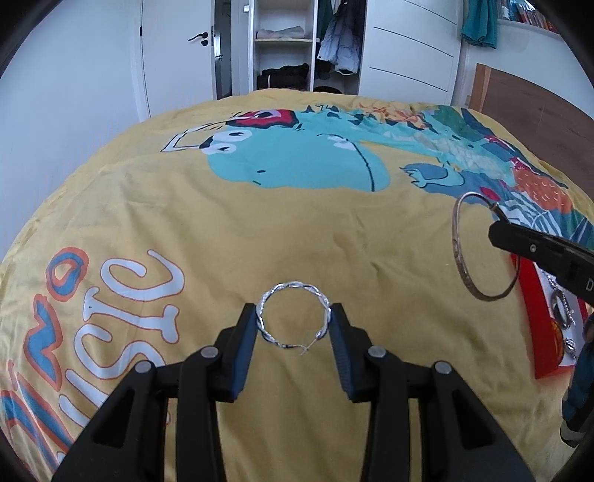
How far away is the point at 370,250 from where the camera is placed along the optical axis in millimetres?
235

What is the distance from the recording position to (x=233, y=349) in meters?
0.080

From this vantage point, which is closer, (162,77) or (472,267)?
(472,267)

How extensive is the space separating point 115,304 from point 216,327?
0.360 feet

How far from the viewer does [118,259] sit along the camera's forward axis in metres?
0.200

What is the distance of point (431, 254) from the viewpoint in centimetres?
23.2

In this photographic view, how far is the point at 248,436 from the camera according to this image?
0.111 metres

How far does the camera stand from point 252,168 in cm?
33.9

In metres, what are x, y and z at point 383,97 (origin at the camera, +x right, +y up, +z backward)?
(0.565, 0.965, -1.125)

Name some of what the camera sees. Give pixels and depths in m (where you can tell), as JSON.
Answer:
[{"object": "yellow bedspread", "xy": [260, 230], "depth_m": 0.245}, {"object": "twisted silver hoop", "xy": [293, 319]}]

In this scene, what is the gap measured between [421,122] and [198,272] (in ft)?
2.941

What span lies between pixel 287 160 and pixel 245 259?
0.707 ft

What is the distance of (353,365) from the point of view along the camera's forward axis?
0.073 metres

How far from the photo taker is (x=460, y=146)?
544mm

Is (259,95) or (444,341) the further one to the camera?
(259,95)

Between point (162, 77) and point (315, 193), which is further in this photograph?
point (162, 77)

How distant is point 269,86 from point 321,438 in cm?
161.1

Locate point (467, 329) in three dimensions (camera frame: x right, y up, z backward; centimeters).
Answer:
(17.2, -7.9, -16.8)
